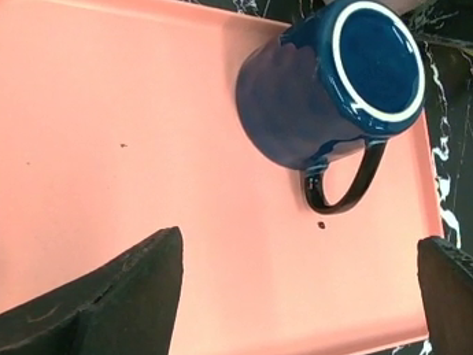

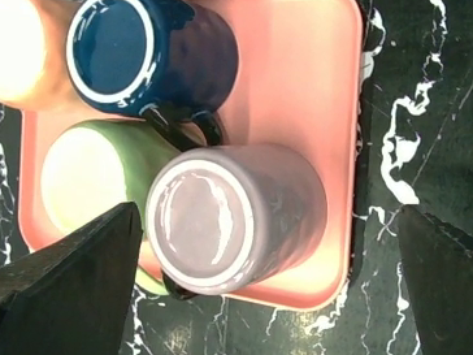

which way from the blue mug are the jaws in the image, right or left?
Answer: right
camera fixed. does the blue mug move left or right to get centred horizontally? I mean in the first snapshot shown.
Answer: left
